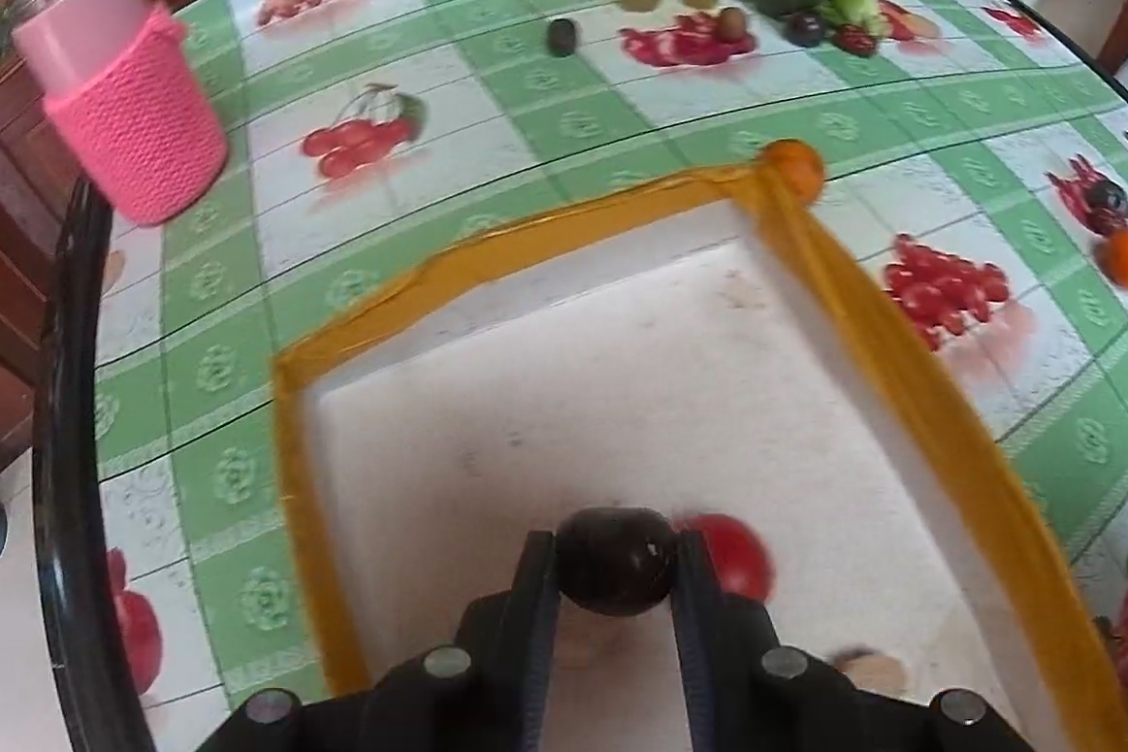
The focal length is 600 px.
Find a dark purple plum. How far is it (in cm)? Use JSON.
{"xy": [617, 563], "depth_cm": 11.3}
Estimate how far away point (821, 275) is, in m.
0.19
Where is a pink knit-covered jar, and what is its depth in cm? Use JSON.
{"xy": [137, 114], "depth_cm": 19.0}
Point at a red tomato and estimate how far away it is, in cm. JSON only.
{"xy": [733, 556], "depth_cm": 15.6}
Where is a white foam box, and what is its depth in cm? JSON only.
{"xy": [525, 406], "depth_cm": 20.1}
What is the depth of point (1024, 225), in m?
0.26
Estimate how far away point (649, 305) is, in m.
0.22
